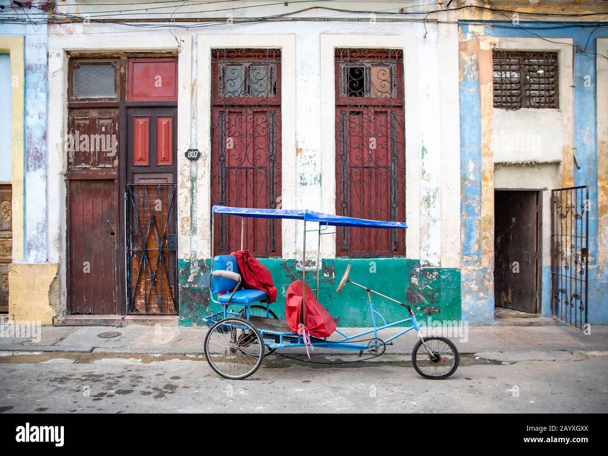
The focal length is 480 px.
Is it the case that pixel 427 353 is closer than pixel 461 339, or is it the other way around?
pixel 427 353

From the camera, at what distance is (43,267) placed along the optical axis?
8.24 m

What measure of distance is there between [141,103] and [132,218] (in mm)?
2091

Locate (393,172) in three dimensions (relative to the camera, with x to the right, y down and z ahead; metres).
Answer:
(1.61, -1.00, 8.64)

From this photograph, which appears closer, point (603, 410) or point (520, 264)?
point (603, 410)

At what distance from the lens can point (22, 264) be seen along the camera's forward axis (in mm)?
8275

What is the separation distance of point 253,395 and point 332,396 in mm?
858

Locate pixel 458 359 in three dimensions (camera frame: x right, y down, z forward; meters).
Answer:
(1.85, 1.57, 5.72)

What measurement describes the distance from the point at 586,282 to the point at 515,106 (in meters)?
3.34

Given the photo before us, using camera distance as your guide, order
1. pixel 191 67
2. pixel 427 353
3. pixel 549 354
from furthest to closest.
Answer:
pixel 191 67 → pixel 549 354 → pixel 427 353

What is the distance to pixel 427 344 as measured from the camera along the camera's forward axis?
578 cm

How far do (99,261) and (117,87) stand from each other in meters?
3.17

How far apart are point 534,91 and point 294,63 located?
442cm

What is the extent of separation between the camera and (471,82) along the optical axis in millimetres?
8443

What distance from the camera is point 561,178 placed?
858 centimetres

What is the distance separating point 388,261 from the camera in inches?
328

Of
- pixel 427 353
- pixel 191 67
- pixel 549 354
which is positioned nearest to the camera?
pixel 427 353

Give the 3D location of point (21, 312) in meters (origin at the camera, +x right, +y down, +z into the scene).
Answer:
(-4.90, 1.47, 8.26)

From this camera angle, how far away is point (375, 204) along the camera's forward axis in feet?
28.2

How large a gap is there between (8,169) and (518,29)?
31.1ft

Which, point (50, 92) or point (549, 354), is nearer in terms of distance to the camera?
point (549, 354)

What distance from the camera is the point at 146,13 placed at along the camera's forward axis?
27.7 ft

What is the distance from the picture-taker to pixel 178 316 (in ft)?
27.6
